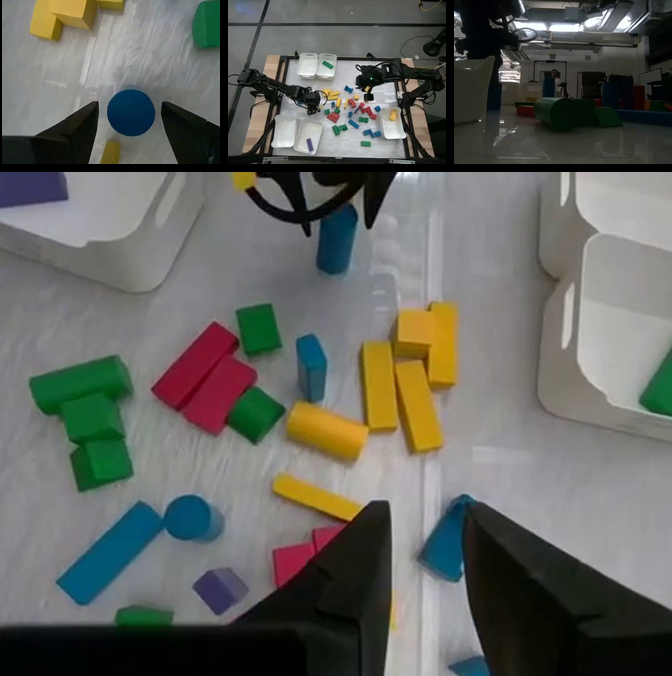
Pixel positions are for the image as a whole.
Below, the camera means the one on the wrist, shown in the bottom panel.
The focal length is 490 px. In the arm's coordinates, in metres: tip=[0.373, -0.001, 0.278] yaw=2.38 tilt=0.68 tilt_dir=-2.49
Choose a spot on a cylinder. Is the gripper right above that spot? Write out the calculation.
Cylinder: at (335, 241)
Where the gripper would land: (343, 574)
Error right in the picture ~ -0.018 m
Error up in the picture ~ 0.261 m
Picture right, in the arm's axes = (cos(yaw), sin(yaw)) = (cos(2.38), sin(2.38)) = (-0.724, 0.690)
Picture up, in the arm's axes = (-sin(yaw), cos(yaw)) = (-0.690, -0.724)
Move = error right * picture right + error up * picture up = -0.018 * (-0.724, 0.690) + 0.261 * (-0.690, -0.724) = (-0.167, -0.201) m
Target = tip + move = (0.373, -0.001) + (-0.167, -0.201) = (0.206, -0.202) m
Distance to move = sqrt((-0.167)**2 + (-0.201)**2) = 0.261 m
Lined up (within 0.02 m)? 0.261 >= 0.02, so no
